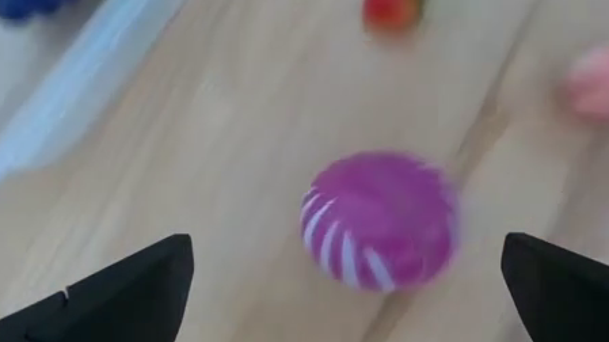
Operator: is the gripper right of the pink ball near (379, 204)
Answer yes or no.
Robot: no
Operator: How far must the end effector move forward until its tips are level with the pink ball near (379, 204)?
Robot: 3.4 cm
